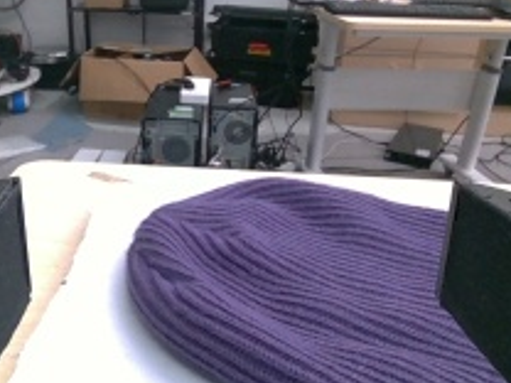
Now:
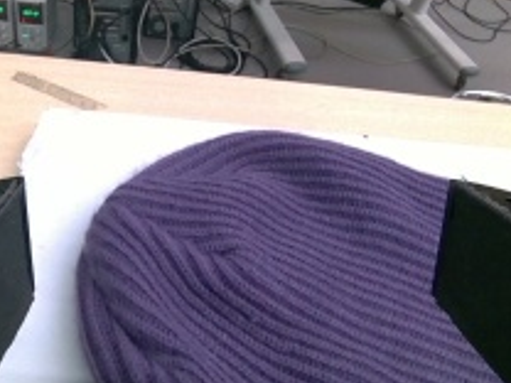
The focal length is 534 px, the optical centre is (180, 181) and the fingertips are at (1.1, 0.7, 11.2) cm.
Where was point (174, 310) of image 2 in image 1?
[193, 263]
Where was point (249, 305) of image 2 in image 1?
[249, 264]
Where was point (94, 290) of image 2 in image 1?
[138, 255]
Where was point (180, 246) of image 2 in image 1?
[201, 231]
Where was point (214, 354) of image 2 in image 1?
[221, 289]
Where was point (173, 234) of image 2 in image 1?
[196, 226]
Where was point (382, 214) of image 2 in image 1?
[360, 222]
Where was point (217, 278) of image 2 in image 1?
[226, 247]
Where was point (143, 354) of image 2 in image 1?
[169, 280]
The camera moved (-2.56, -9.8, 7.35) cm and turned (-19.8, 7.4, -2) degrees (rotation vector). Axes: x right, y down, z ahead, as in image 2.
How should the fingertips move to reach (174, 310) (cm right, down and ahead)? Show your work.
In image 1: (193, 263)
Lens distortion: small
With the camera's turn undone = (193, 263) rotated by (19.8, -7.4, 2) degrees = (123, 75)
Parallax in y = 75 - 310 = -235 px
Pixels from centre = 75 - 181 = -106 px
Depth = (focal length * move down - pixels from centre * move ahead) / parallax = (534 * (-9.8) - (-106) * 7.35) / (-235) = (-5233.2 - (-779.1)) / (-235) = -4454.1 / (-235) = 19.0 cm
Right of the camera = (x - centre x) * depth / focal length = (174 - 180) * 19.0 / 534 = -0.2 cm
Down from the camera = (y - centre y) * depth / focal length = (310 - 181) * 19.0 / 534 = 4.6 cm
From the fingertips = (right, down, depth) - fingertips = (-0.2, 4.6, 19.0) - (1.1, 0.7, 11.2) = (-1.3, 3.9, 7.8) cm
If I closed now, would that point be between the fingertips? no
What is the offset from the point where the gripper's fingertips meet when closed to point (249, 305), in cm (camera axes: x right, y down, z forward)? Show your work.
In image 1: (249, 264)
Lens distortion: small
With the camera's turn undone = (249, 264) rotated by (19.8, -7.4, 2) degrees = (180, 79)
Parallax in y = 79 - 305 = -226 px
Pixels from centre = 79 - 181 = -102 px
Depth = (focal length * move down - pixels from centre * move ahead) / parallax = (534 * (-9.8) - (-102) * 7.35) / (-226) = (-5233.2 - (-749.7)) / (-226) = -4483.5 / (-226) = 19.8 cm
Right of the camera = (x - centre x) * depth / focal length = (249 - 180) * 19.8 / 534 = 2.6 cm
Down from the camera = (y - centre y) * depth / focal length = (305 - 181) * 19.8 / 534 = 4.6 cm
From the fingertips = (right, down, depth) - fingertips = (2.6, 4.6, 19.8) - (1.1, 0.7, 11.2) = (1.5, 3.9, 8.6) cm
If I closed now, would that point be between the fingertips? no
